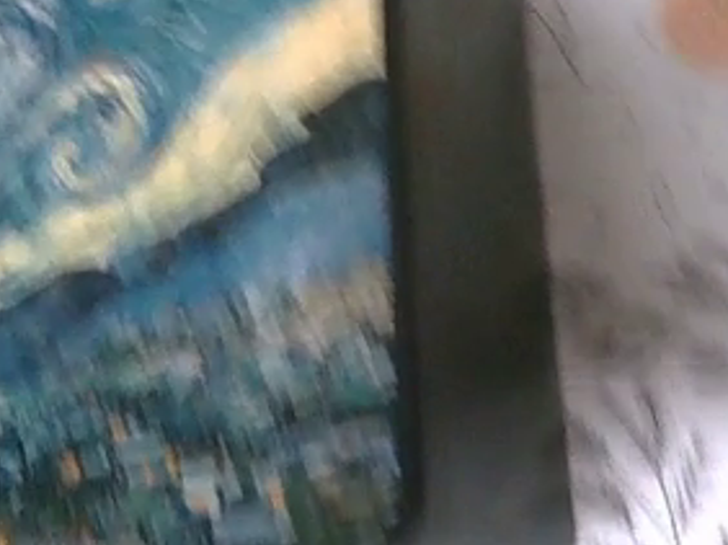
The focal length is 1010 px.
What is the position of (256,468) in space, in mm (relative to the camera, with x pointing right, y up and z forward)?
(-19, -35, 180)

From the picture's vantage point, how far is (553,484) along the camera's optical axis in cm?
22.6

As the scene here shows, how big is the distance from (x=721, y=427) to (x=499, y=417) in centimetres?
5.8

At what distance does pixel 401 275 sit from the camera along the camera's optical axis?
0.18 metres

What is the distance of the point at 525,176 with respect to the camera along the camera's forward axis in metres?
0.26

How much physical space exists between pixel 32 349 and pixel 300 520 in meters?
0.08

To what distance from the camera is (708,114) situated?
251mm

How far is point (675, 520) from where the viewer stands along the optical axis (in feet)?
0.73

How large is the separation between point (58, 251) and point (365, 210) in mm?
77

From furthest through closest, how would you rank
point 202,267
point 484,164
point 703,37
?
point 703,37 > point 484,164 > point 202,267

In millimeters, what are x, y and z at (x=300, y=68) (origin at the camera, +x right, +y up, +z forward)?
(-12, 40, 206)

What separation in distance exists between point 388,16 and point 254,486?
0.09 meters

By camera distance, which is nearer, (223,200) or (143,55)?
(223,200)

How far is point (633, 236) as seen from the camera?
0.822 feet

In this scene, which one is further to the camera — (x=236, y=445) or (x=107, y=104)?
(x=107, y=104)

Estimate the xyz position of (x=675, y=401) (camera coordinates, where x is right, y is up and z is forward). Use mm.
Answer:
(73, -30, 231)

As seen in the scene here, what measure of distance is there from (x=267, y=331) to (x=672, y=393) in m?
0.10

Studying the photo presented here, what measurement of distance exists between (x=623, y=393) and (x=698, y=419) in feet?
0.06

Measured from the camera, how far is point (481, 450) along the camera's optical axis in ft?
0.62

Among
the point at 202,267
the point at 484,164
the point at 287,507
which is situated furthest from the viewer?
the point at 484,164

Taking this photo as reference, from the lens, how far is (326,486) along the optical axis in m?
0.17

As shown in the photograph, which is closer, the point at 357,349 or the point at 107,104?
the point at 357,349

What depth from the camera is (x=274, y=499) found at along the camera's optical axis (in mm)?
176
